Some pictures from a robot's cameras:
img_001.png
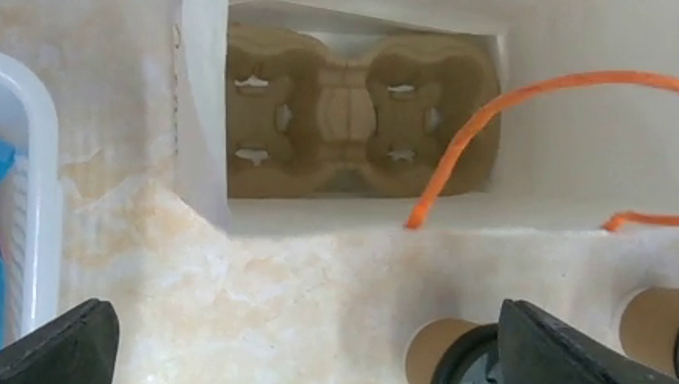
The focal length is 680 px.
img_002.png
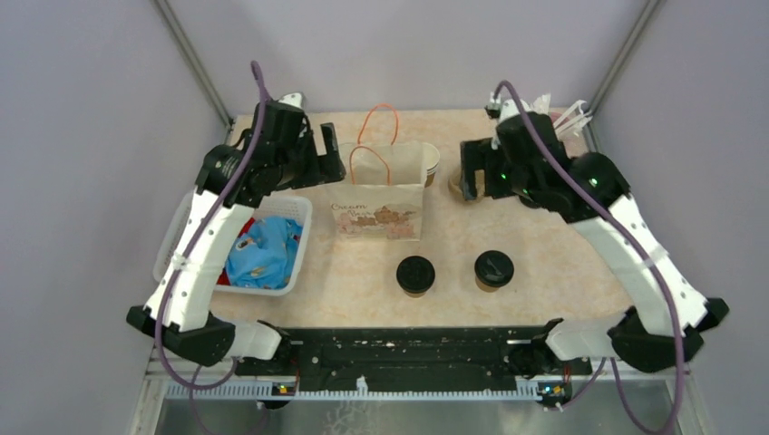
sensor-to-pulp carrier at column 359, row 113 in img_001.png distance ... 44.7 centimeters
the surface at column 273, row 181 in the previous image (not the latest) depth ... 45.0 centimeters
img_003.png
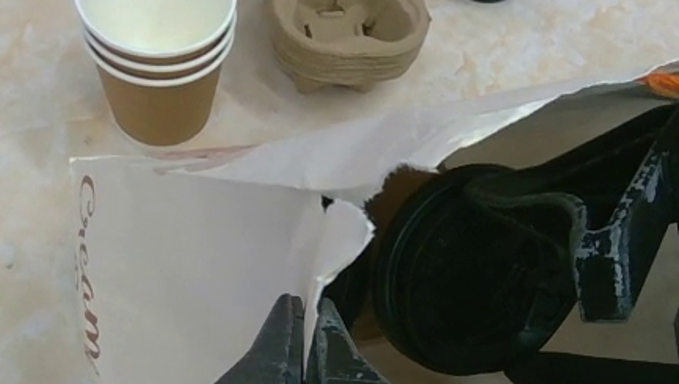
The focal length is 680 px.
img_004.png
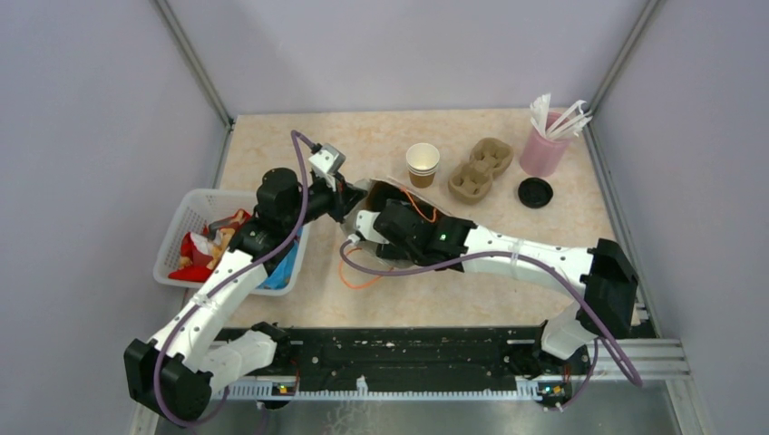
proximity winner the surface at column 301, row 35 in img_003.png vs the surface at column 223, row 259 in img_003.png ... The surface at column 223, row 259 in img_003.png
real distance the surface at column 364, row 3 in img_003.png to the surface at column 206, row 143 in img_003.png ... 15.9 centimeters
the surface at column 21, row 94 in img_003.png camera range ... 45.9 centimeters
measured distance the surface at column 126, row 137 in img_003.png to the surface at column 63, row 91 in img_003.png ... 5.8 centimeters
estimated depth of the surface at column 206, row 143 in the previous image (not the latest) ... 46.9 centimeters
